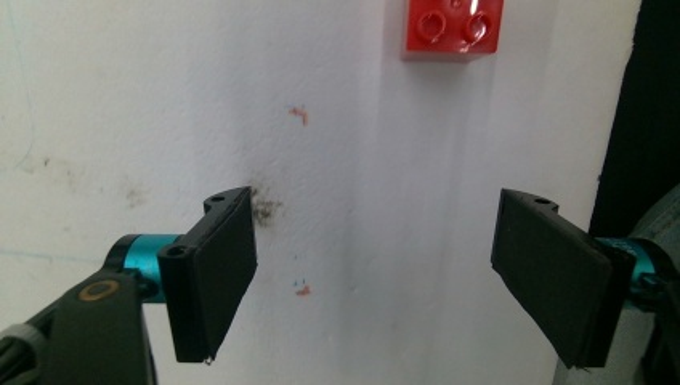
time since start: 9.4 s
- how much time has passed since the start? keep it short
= 9.4 s
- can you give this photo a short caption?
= gripper jaws over a marked white surface
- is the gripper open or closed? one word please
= open
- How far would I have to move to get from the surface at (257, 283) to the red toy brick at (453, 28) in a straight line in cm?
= 16.3
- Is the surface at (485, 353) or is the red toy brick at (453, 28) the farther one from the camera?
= surface at (485, 353)
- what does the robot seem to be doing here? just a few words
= reaching for a red toy brick
